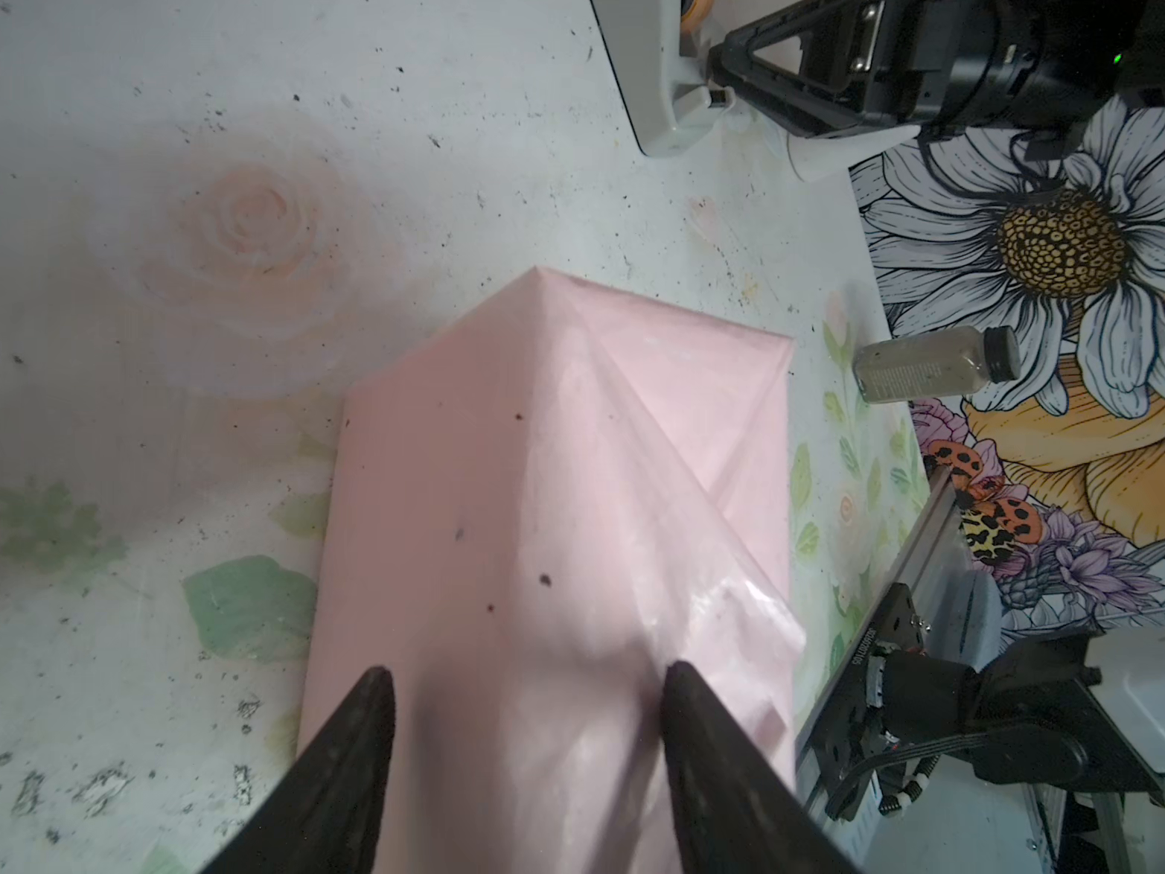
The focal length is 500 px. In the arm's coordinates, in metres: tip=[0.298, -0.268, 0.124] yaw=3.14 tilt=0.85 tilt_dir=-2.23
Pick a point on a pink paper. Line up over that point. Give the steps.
Pink paper: at (555, 546)
Spot straight below the gripper: (525, 700)
Gap right in the image ≈ -0.006 m (measured in the arm's xy plane; from this camera angle, the point appears right of the landing spot)
Gap up in the image ≈ 0.028 m
Image right, in the arm's axes = (cos(yaw), sin(yaw)) = (cos(3.14), sin(3.14)) = (-1.000, 0.002)
Image up, in the arm's axes = (-sin(yaw), cos(yaw)) = (-0.002, -1.000)
Move = gap right * image right + gap up * image up = -0.006 * (-1.000, 0.002) + 0.028 * (-0.002, -1.000) = (0.006, -0.028) m
New position = tip + move = (0.298, -0.268) + (0.006, -0.028) = (0.304, -0.296) m
Distance to move = sqrt(0.006^2 + (-0.028)^2) = 0.029 m
Lined up before moving (within 0.02 m)? 0.029 >= 0.02, so no
